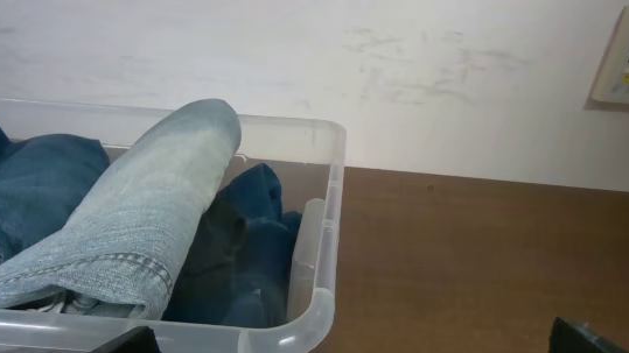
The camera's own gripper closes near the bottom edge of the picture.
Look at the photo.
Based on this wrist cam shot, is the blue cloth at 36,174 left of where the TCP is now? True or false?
true

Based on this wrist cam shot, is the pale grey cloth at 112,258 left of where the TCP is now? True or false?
true

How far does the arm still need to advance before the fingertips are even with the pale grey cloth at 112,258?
roughly 6.1 cm

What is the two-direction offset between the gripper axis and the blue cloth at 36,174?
24.7 cm to the left and 3.0 cm down

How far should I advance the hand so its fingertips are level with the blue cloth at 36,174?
roughly 21.5 cm

